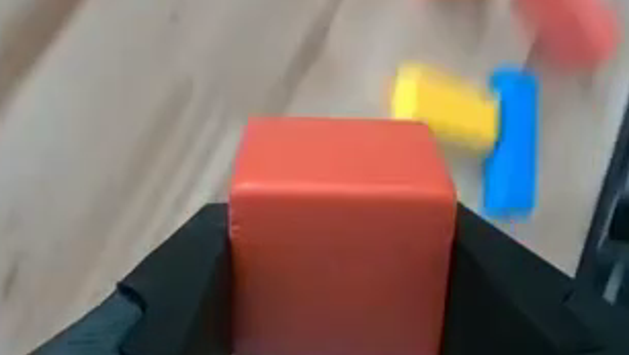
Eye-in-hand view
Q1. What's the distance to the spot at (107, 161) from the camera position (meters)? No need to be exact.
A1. 0.26 meters.

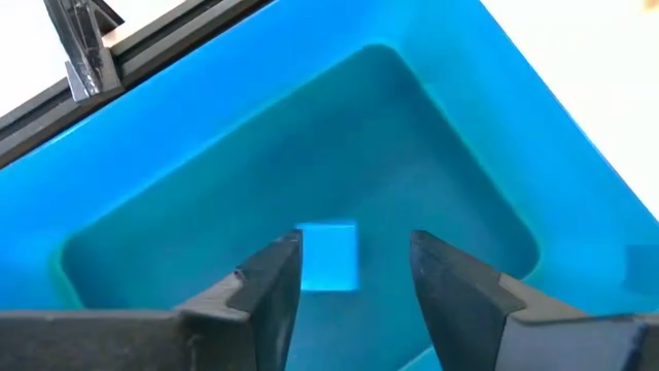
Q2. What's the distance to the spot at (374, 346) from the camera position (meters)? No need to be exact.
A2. 0.19 meters.

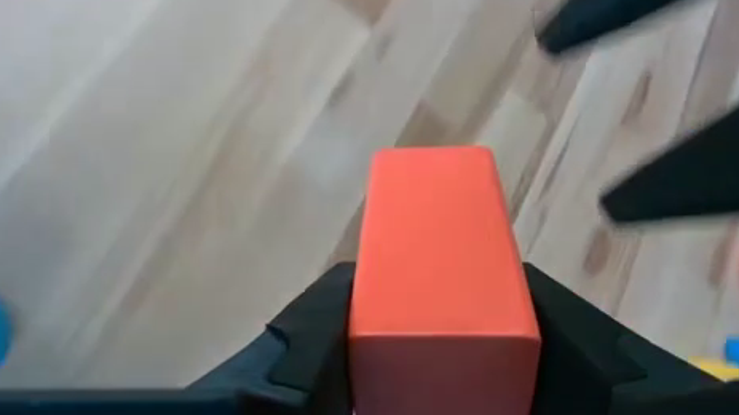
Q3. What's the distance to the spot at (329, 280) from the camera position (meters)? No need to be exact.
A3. 0.09 meters.

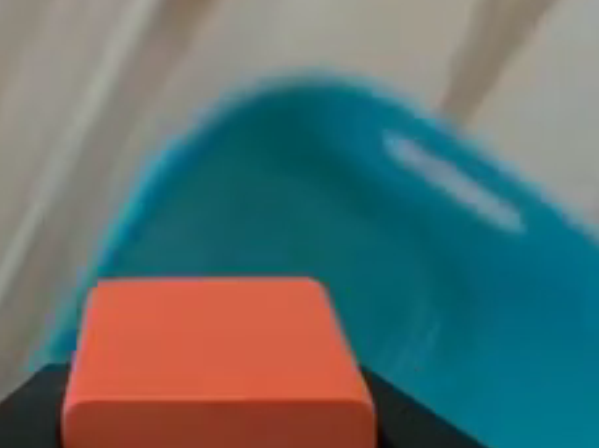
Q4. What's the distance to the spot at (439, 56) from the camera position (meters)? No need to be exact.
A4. 0.31 meters.

